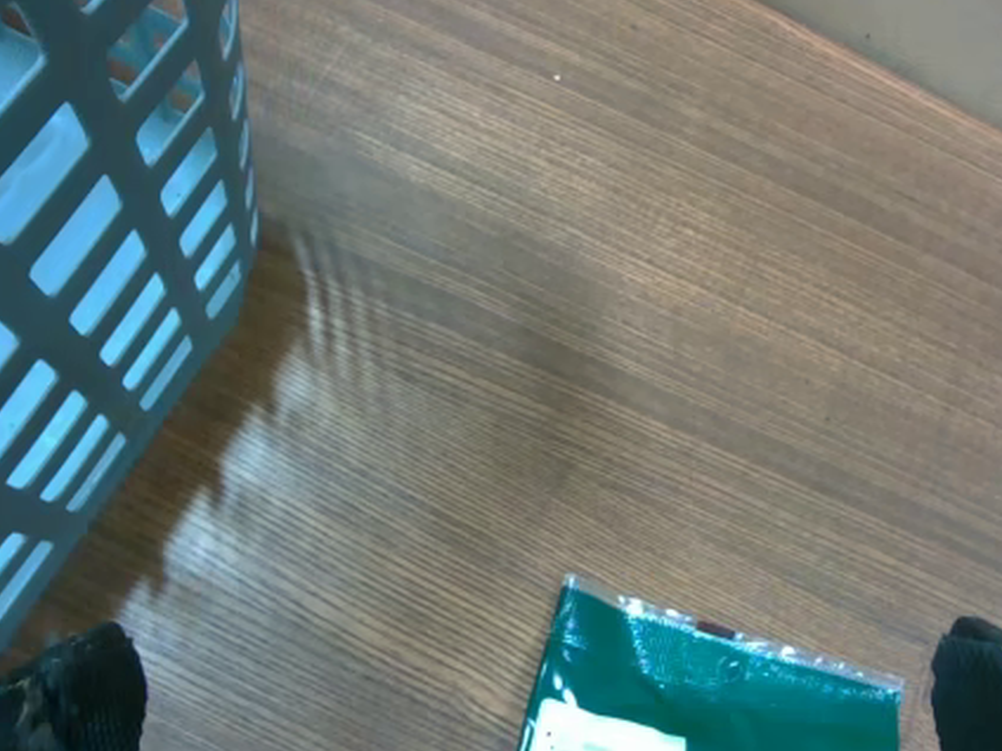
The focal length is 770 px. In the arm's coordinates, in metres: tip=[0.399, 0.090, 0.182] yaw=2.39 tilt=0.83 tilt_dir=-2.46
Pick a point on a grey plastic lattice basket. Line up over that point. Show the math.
Grey plastic lattice basket: at (24, 216)
Where the gripper would land: (458, 680)
Offset right in the image ≈ -0.094 m
Offset up in the image ≈ 0.079 m
Image right, in the arm's axes = (cos(yaw), sin(yaw)) = (cos(2.39), sin(2.39)) = (-0.731, 0.683)
Image up, in the arm's axes = (-sin(yaw), cos(yaw)) = (-0.683, -0.731)
Move = offset right × image right + offset up × image up = -0.094 × (-0.731, 0.683) + 0.079 × (-0.683, -0.731) = (0.015, -0.122) m
New position = tip + move = (0.399, 0.090) + (0.015, -0.122) = (0.414, -0.032) m
Length of the move = √(0.015² + (-0.122)²) = 0.123 m
Lined up already (within 0.02 m)? 0.123 ≥ 0.02, so no
